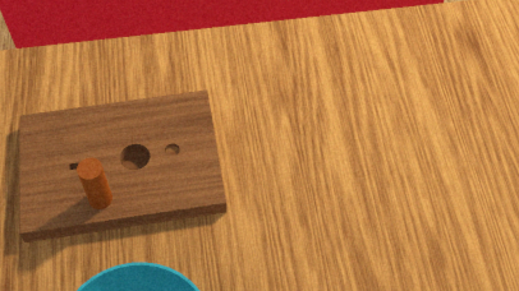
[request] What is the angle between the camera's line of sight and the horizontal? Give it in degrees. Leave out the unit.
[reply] 58
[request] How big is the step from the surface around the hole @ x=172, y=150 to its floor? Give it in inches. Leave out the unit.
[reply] 0.2
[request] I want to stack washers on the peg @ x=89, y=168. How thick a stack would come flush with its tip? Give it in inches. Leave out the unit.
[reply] 2.5
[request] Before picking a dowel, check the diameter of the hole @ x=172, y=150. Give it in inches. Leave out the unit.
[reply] 0.7
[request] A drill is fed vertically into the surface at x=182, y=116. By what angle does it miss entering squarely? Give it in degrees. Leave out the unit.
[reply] 0
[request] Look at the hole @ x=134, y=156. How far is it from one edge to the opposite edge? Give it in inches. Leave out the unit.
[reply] 1.3
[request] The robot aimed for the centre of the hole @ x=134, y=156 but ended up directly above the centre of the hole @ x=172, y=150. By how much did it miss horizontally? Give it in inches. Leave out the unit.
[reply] 1.6
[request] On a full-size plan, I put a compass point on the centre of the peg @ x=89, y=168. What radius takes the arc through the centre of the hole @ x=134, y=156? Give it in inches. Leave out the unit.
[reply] 2.4
